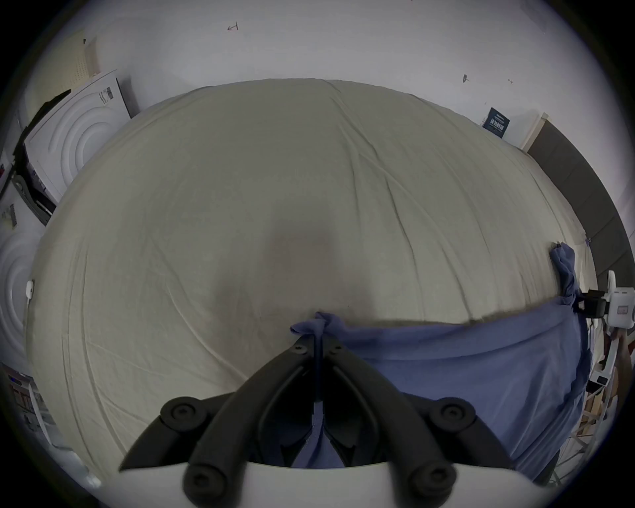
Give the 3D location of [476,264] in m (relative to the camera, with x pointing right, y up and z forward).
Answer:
(0.151, -0.009, 0.138)

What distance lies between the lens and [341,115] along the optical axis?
0.259 metres

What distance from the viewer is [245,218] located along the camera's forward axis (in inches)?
5.75

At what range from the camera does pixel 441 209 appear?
0.545ft

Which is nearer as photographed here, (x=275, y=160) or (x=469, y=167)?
(x=275, y=160)

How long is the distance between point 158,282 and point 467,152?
0.515 m

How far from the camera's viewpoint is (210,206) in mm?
150

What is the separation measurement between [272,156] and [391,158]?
14.1 cm

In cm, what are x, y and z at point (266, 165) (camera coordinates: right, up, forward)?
(-5.4, 9.3, 17.8)

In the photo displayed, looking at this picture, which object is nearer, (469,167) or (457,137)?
(469,167)

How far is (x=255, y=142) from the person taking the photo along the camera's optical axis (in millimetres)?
201

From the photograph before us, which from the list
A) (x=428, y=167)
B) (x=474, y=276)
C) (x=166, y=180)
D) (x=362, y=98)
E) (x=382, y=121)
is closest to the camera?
(x=474, y=276)

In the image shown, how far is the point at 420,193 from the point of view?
0.174m

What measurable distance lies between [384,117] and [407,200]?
0.240 m

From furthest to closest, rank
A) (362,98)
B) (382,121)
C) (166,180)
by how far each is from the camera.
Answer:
(362,98) > (382,121) > (166,180)

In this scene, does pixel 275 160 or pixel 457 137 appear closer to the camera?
pixel 275 160

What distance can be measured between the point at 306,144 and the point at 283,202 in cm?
10.2

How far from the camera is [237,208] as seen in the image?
0.493ft

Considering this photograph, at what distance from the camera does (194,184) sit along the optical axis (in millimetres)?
163

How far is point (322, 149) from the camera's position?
198mm

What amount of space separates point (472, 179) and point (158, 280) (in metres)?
0.412

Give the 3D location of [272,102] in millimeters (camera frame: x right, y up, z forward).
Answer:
(-92, 308, 290)

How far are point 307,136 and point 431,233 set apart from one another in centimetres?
18.8
